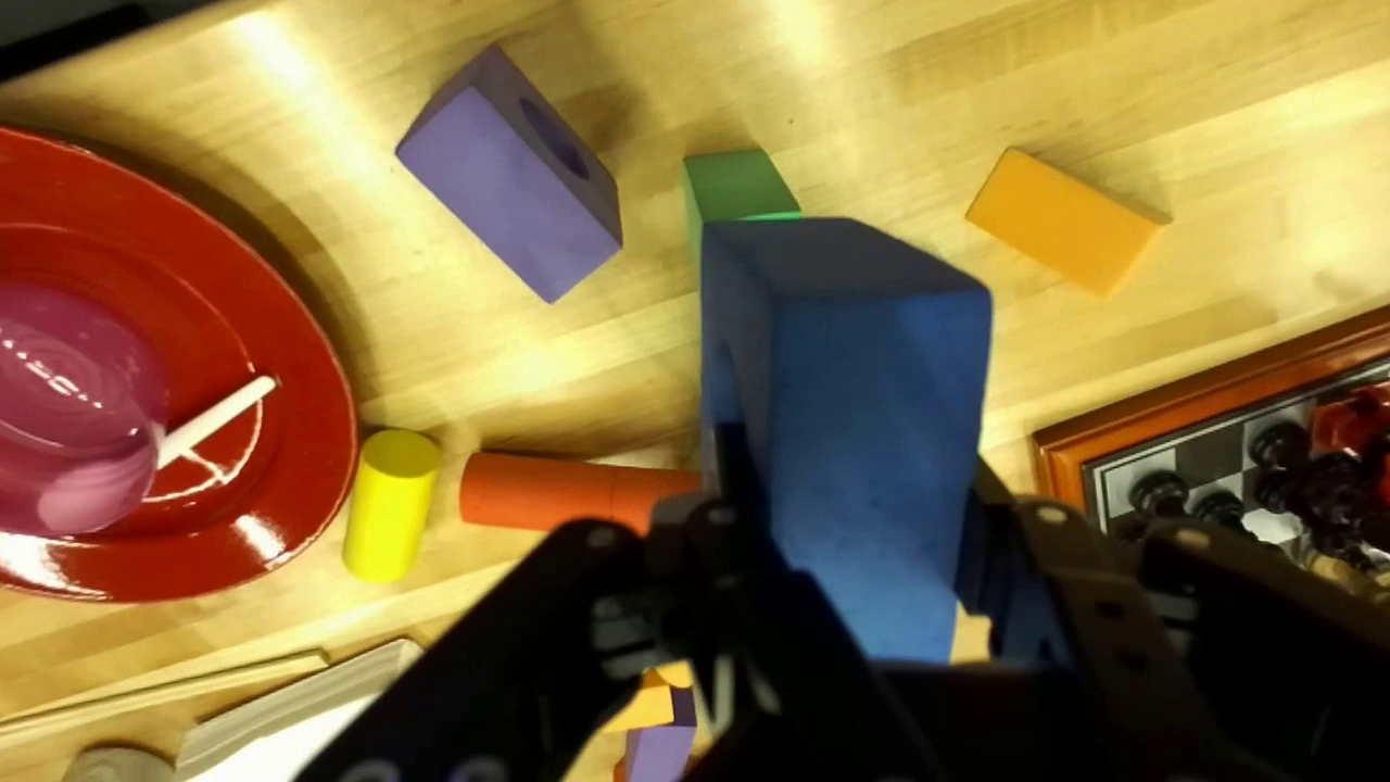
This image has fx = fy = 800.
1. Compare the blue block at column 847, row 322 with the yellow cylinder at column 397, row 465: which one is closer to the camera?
blue block
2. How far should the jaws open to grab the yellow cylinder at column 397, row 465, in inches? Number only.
1.4
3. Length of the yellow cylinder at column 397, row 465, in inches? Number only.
3.2
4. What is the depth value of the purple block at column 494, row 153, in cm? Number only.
26.4
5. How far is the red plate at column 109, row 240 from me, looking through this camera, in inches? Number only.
13.1
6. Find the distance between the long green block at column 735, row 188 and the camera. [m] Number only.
0.312
